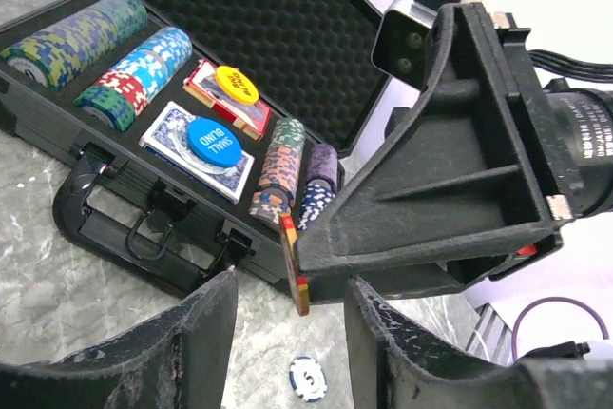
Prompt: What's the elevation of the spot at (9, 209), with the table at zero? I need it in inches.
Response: 0.0 inches

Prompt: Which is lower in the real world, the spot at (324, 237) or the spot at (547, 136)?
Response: the spot at (324, 237)

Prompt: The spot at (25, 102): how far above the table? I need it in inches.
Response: 1.7 inches

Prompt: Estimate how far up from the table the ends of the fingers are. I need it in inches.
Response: 6.9 inches

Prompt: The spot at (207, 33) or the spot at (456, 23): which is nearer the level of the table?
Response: the spot at (207, 33)

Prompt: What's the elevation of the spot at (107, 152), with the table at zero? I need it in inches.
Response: 1.8 inches

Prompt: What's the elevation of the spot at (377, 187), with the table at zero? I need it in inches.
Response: 8.5 inches

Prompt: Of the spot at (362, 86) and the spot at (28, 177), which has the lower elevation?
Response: the spot at (28, 177)

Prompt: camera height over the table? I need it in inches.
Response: 10.7 inches

